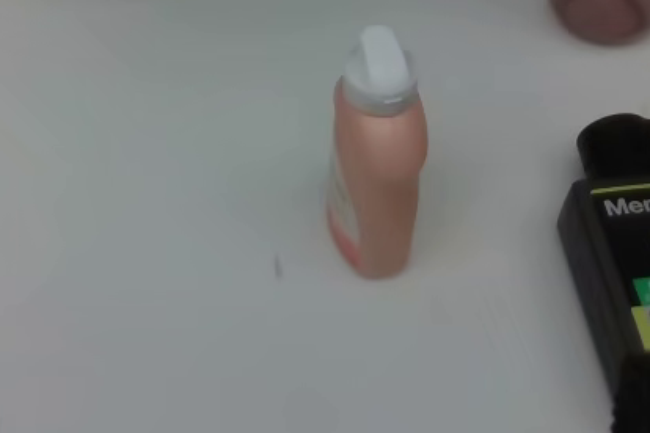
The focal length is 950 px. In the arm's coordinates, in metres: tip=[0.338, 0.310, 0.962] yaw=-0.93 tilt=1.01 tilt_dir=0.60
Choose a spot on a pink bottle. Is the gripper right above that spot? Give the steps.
Pink bottle: pixel (377, 168)
Going straight down, the gripper lands: below the picture
Offset right in the picture ≈ 0.047 m
Offset up in the picture ≈ 0.153 m
Picture right, in the arm's axes = (cos(yaw), sin(yaw)) = (cos(-0.93), sin(-0.93)) = (0.598, -0.802)
Picture up, in the arm's axes = (-sin(yaw), cos(yaw)) = (0.802, 0.598)
Move = offset right × picture right + offset up × picture up = 0.047 × (0.598, -0.802) + 0.153 × (0.802, 0.598) = (0.151, 0.054) m
Goal = tip + move = (0.338, 0.310) + (0.151, 0.054) = (0.489, 0.364) m
Length of the move = √(0.151² + 0.054²) = 0.160 m
Lined up (within 0.02 m)? 0.160 ≥ 0.02, so no
